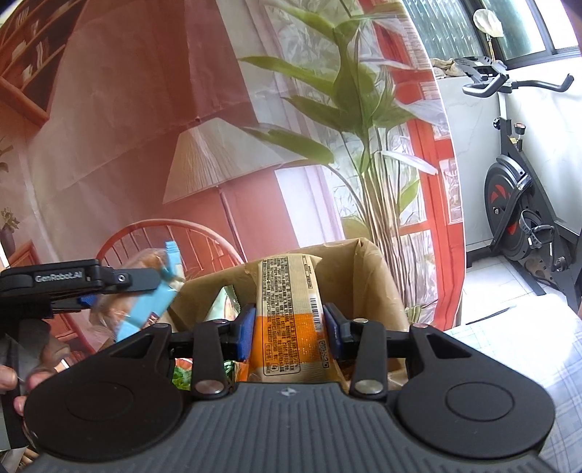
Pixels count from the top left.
Query: farther from camera: the spot at pixel column 457, row 130 or the spot at pixel column 311, row 22?
Result: The spot at pixel column 457, row 130 is further.
Query: How far into the scene is the spot at pixel column 473, row 92, counting from the camera?
Result: It's 681 mm away.
Query: How much further from the camera does the spot at pixel column 366, row 86 appear to be than the spot at pixel column 338, row 329?
Result: Close to 340 mm.
Query: Not the pixel distance, the real one: how far is the spot at pixel column 422, row 84 from the spot at pixel column 338, row 329?
Result: approx 561 mm
Query: In this picture, how far from the camera is the spot at pixel column 422, row 84?
Result: It's about 445 mm away.
Query: depth from camera for the spot at pixel column 418, row 126
Result: Its depth is about 476 mm.
Query: Calculate the distance from the spot at pixel column 418, row 126 to the spot at pixel column 311, row 22.
Result: The distance is about 300 mm.
